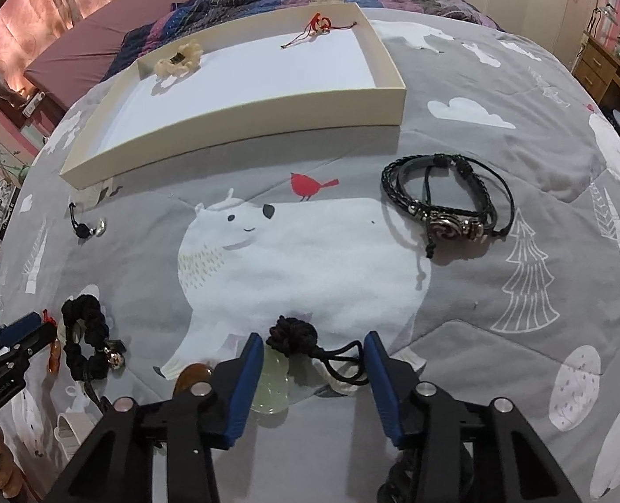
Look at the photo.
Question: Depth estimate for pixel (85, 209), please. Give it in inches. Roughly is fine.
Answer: 8 in

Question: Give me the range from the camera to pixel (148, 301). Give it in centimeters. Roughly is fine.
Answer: 15 cm

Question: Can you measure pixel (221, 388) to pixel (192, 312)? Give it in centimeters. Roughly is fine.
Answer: 8 cm

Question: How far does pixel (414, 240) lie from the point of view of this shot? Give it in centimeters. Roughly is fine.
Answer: 14 cm

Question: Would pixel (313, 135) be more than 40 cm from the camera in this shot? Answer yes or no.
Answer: no

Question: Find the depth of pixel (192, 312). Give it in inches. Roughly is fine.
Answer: 6 in

